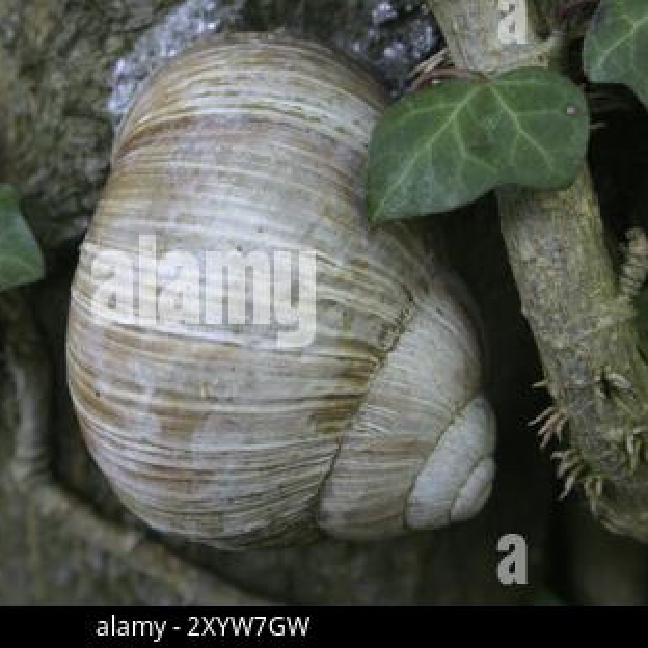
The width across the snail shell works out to four centimetres.
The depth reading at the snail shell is twelve centimetres.
